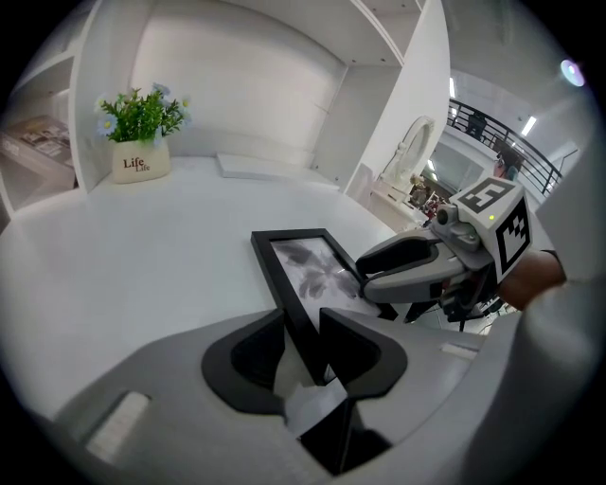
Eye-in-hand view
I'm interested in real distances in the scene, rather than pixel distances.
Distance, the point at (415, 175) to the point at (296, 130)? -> 1.654 m
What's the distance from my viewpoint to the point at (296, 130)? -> 0.491 m
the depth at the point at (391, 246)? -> 0.169 m
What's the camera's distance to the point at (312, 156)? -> 0.601 m
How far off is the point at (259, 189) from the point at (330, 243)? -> 0.207 m
